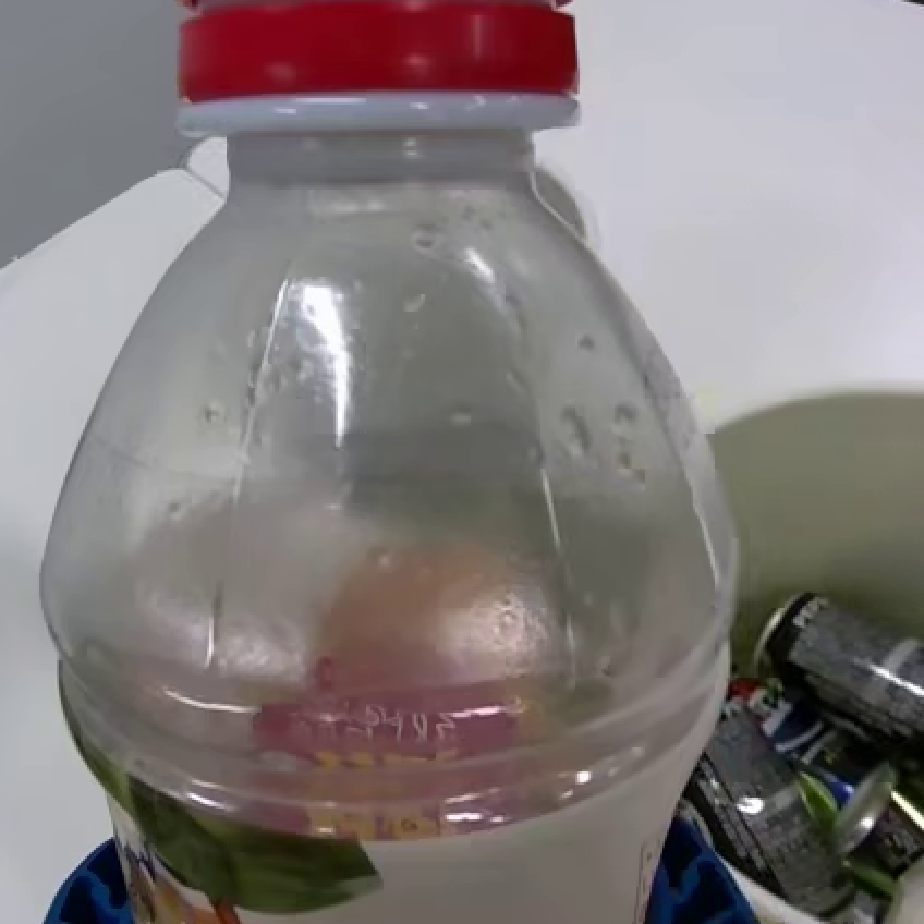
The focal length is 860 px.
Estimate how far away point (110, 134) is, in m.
1.58
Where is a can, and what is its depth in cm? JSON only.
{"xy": [881, 681], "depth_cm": 36.7}
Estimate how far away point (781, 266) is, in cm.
65.8
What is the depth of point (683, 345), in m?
0.64
